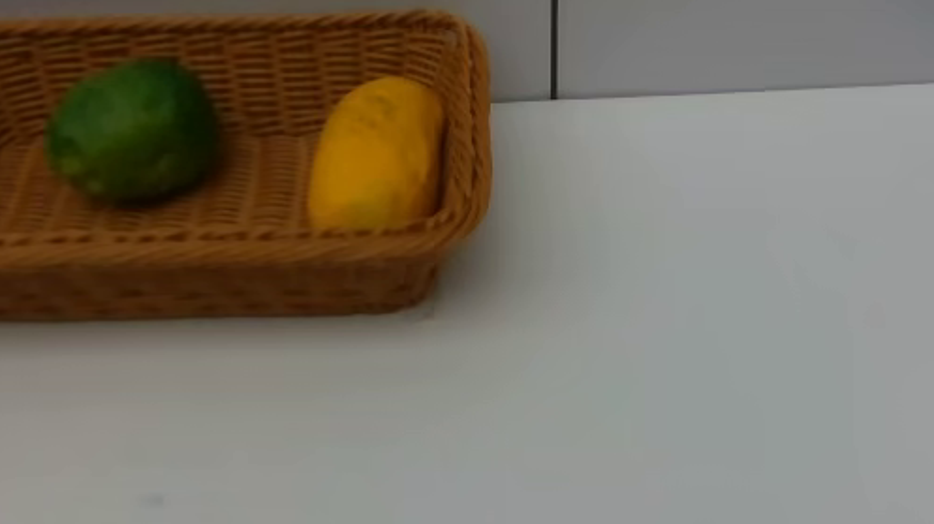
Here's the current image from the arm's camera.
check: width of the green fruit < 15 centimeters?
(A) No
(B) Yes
B

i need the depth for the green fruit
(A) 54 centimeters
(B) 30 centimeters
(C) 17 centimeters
A

